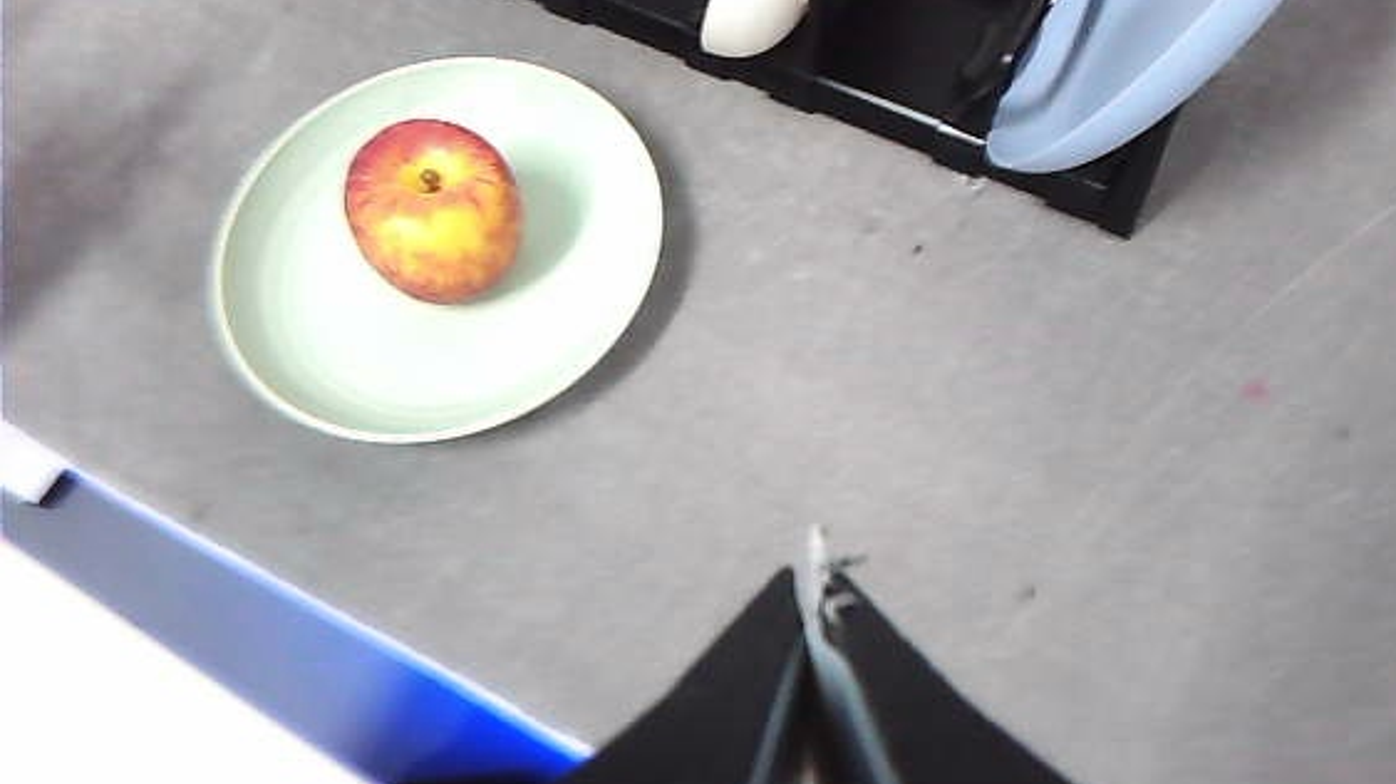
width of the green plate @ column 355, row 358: 19.7 centimeters
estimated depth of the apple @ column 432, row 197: 45.3 centimeters
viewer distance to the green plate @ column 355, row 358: 49.2 centimeters
